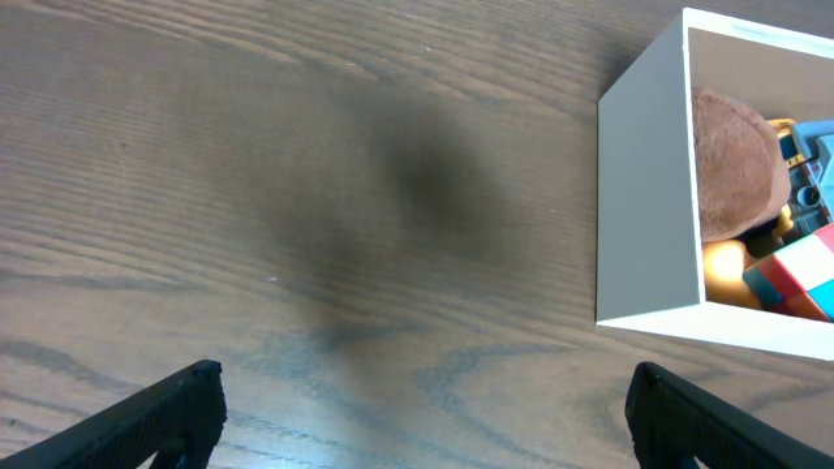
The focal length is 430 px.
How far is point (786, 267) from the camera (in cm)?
24.2
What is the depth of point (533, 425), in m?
0.28
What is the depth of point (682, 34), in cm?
25.1
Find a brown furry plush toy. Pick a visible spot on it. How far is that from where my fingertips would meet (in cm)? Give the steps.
Where the fingertips would meet: pixel (417, 385), depth ≈ 9.5 cm
Brown furry plush toy: pixel (743, 168), depth ≈ 25.2 cm
Ahead = object depth - fingertip depth = 25.2 - 9.5 = 15.7 cm
Right of the fingertips ≈ 19.5 cm
Down from the fingertips ≈ -7.4 cm
Distance = sqrt(ahead^2 + right^2 + down^2) = sqrt(15.7^2 + 19.5^2 + (-7.4)^2) = 26.1 cm
